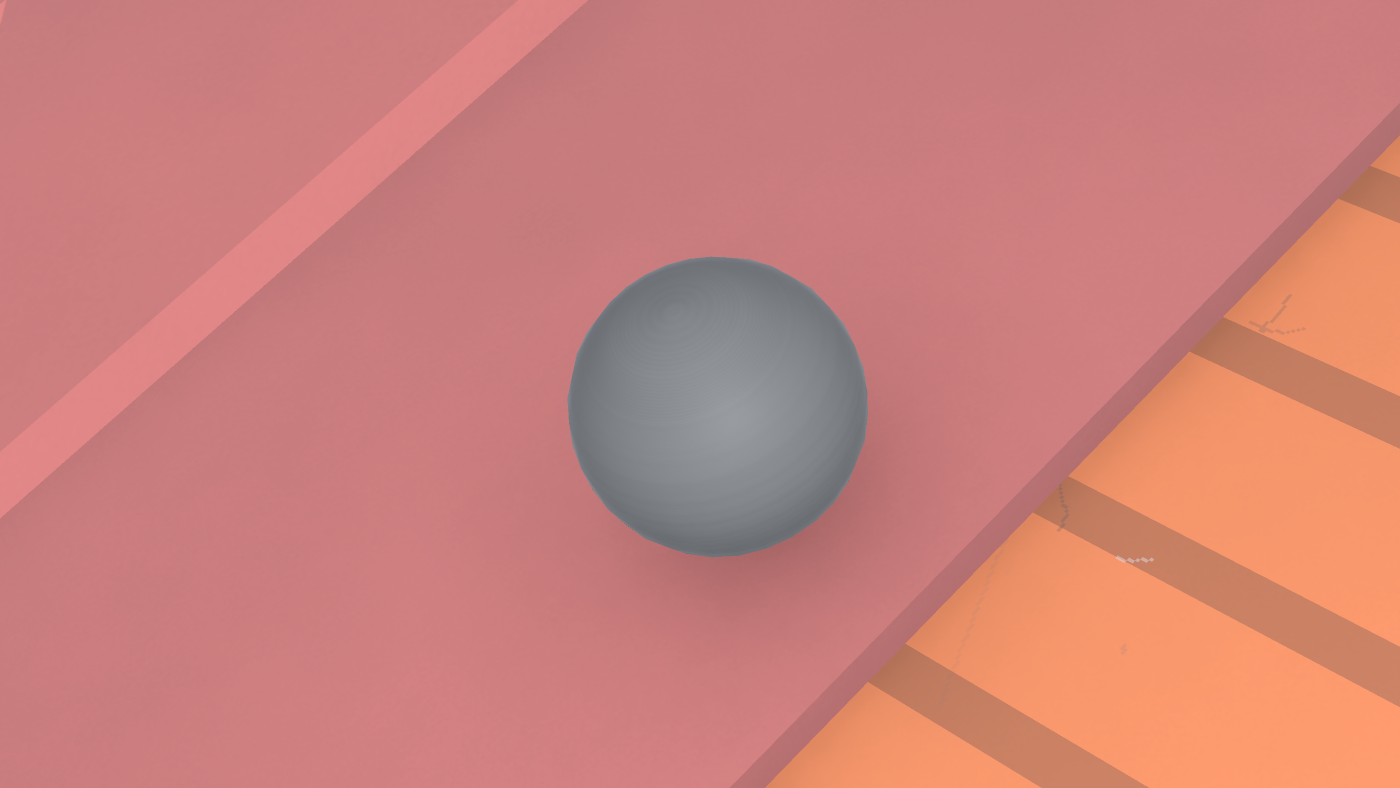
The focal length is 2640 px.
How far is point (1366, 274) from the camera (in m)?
0.402
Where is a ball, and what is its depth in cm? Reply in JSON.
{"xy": [717, 406], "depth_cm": 36.4}
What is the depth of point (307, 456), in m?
0.436
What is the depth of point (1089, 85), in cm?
43.6
